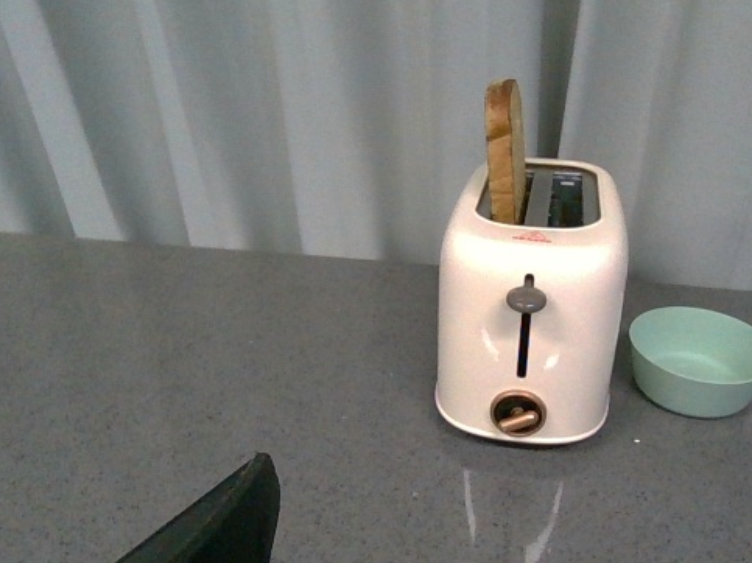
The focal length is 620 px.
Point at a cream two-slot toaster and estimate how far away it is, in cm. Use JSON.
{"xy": [533, 290], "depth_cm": 36.9}
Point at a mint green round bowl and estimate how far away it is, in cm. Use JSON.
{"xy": [702, 363], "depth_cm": 56.3}
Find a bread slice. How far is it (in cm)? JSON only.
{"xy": [505, 126], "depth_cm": 41.4}
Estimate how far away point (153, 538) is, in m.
0.078
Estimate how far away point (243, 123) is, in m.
0.692
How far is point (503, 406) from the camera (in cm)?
42.7
